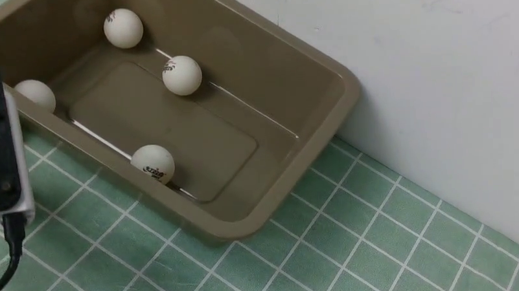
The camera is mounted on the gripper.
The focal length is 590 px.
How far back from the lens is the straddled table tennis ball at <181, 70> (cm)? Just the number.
59.6
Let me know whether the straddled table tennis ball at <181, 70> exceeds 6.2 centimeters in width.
no
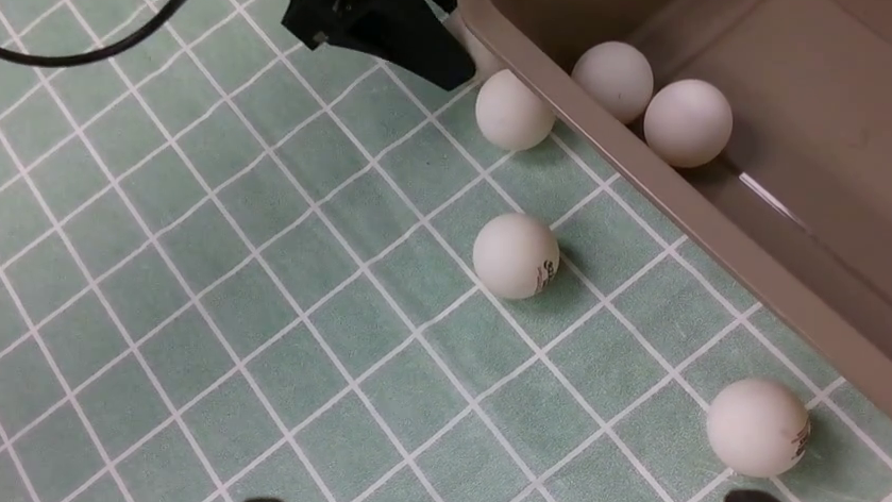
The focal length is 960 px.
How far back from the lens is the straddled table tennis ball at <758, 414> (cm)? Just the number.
38.3
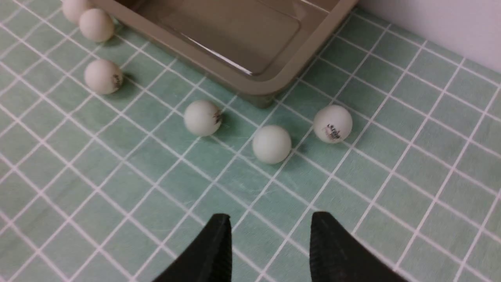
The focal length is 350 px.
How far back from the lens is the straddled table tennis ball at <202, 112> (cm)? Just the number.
31.6
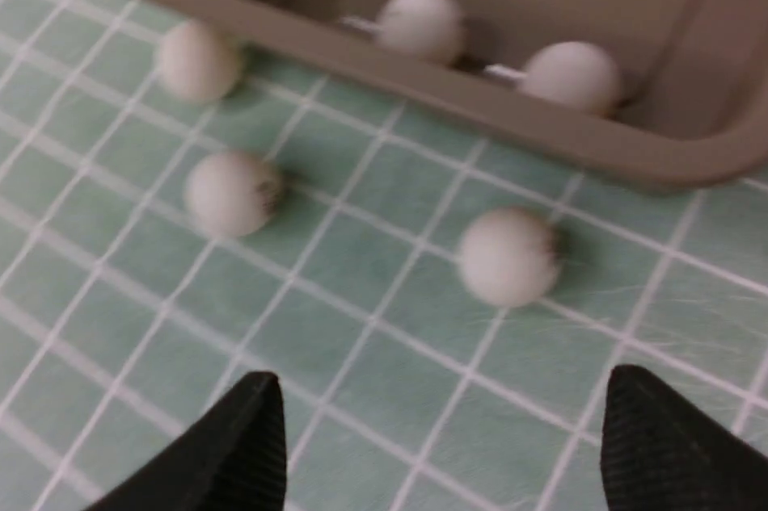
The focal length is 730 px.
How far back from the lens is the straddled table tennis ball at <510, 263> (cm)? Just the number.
24.5
